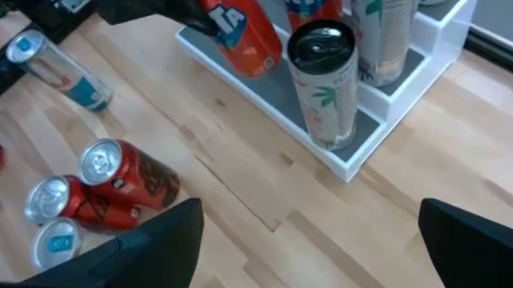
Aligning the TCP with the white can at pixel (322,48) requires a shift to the right.
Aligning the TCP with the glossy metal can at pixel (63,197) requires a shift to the left.
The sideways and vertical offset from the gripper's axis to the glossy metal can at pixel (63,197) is 25.3 cm left and 10.1 cm down.
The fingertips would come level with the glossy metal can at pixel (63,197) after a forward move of 21.1 cm.
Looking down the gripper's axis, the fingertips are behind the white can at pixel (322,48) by 17.5 cm.
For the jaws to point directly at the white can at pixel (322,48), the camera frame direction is up.
